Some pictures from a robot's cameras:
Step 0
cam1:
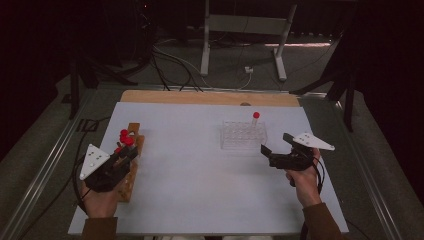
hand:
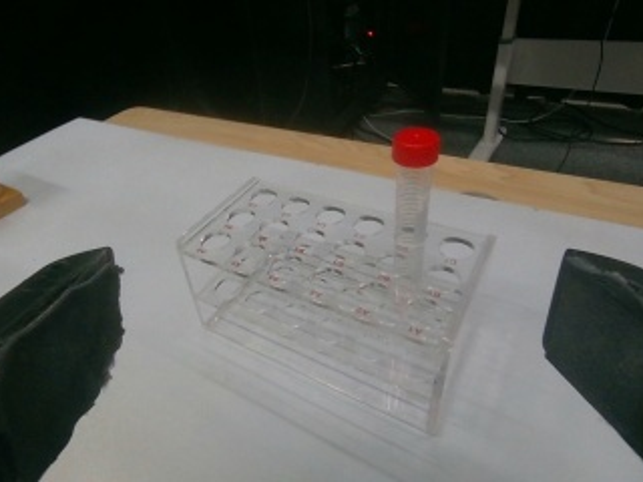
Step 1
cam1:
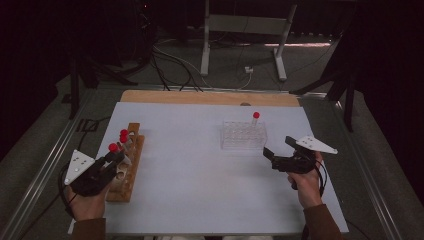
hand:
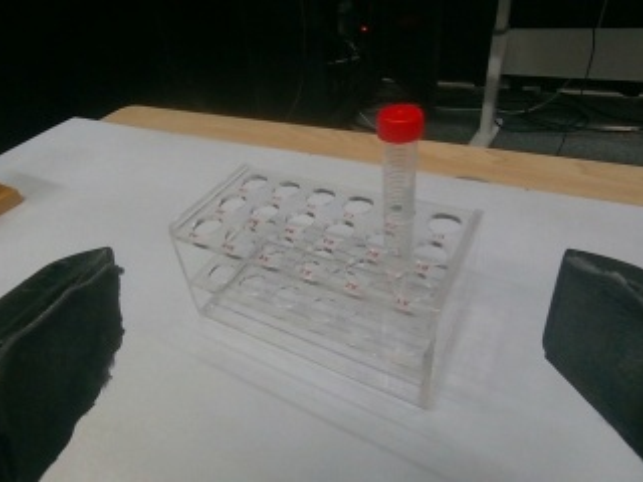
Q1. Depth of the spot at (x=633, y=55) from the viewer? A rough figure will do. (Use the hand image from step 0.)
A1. The spot at (x=633, y=55) sits about 1.4 meters away.

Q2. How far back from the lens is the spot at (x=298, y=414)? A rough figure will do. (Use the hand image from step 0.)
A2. Looks like 0.2 meters.

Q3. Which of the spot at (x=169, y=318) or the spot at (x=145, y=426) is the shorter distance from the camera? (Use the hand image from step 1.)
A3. The spot at (x=145, y=426) is closer to the camera.

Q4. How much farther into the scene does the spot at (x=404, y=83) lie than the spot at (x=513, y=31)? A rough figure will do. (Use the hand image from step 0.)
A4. 0.5 meters.

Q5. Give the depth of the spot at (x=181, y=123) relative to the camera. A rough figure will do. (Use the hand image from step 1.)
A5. Roughly 0.6 meters from the viewpoint.

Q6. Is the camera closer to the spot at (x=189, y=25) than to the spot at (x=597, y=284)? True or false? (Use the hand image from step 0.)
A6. false

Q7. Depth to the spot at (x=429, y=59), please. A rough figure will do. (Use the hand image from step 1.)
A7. That's 1.6 meters.

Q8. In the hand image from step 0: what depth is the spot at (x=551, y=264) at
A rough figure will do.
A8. 0.3 meters.

